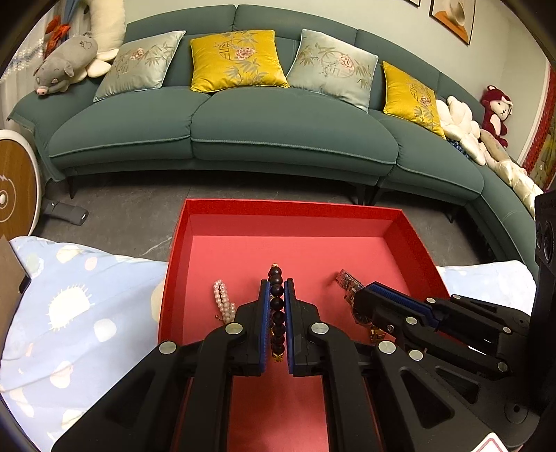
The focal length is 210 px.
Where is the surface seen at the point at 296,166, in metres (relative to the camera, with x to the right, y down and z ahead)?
(0.057, -0.219, 0.675)

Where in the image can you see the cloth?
(70, 313)

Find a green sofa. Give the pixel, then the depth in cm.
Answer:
(278, 129), 57.7 cm

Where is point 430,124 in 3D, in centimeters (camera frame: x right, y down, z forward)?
(80.8, -58.4, 83.5)

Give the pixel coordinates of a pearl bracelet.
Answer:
(222, 303)

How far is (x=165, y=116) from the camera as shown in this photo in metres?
0.528

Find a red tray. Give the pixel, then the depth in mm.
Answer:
(405, 242), 219 mm

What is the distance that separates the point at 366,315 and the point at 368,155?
643 mm

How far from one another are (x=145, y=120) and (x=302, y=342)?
728mm

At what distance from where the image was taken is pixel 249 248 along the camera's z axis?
217 mm

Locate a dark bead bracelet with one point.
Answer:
[277,306]

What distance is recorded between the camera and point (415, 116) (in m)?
0.829

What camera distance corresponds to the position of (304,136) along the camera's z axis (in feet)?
1.939

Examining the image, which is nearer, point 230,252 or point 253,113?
point 230,252

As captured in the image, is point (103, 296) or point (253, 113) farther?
point (253, 113)

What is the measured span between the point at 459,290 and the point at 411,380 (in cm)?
26.8

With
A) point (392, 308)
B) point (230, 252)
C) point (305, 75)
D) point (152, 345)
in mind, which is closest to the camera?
point (392, 308)

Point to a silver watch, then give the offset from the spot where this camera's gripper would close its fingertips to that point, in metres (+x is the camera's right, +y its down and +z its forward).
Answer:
(346, 280), offset (0.062, 0.008, 0.058)

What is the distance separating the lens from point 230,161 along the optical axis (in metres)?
0.652

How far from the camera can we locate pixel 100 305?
0.139 m

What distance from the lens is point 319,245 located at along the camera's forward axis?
23.4cm

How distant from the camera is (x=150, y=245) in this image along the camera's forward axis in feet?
2.123

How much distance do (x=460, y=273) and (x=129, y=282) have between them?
16.69 inches
